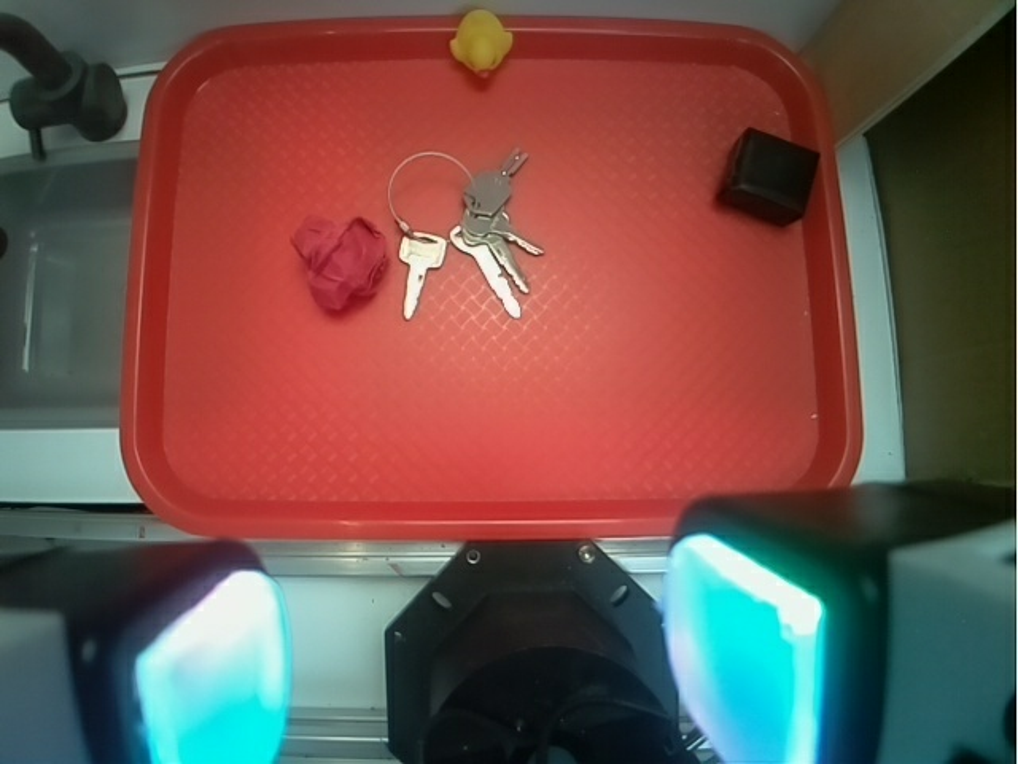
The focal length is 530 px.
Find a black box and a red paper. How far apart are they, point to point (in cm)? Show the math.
Black box: pixel (767, 177), depth ≈ 28.7 cm
Red paper: pixel (341, 260), depth ≈ 26.8 cm
Offset in the image plane ≈ 24.0 cm
Depth offset = 28.7 - 26.8 = 1.9 cm
Total distance = sqrt(offset in the image plane^2 + depth offset^2) = sqrt(24.0^2 + 1.9^2) = 24.1 cm
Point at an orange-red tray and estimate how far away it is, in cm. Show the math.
Position in the image: (477, 428)
Opposite edges: (129, 279), (848, 279)
Size in the image = 848 - 129 = 719 px
Real size ≈ 40.8 cm
Distance = focal length * real size / size in the image = 530 * 40.8 / 719 = 30.1 cm
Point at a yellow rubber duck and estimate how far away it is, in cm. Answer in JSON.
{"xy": [477, 42], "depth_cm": 29.4}
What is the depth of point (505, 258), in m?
0.298
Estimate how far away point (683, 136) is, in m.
0.308
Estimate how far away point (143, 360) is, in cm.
28.3
